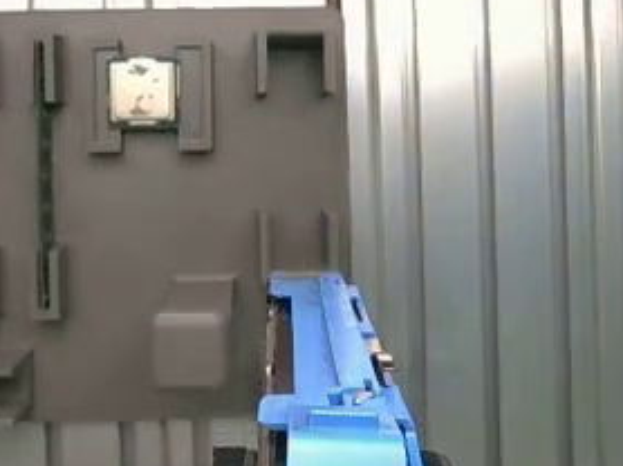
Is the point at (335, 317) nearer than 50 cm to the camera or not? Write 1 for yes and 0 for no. 1
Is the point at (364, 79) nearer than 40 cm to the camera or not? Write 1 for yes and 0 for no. 0
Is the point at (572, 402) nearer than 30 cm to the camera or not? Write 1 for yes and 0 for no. 0
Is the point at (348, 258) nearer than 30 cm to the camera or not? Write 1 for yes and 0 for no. 0
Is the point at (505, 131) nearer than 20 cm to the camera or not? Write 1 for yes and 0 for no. 0
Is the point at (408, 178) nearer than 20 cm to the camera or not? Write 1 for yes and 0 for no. 0
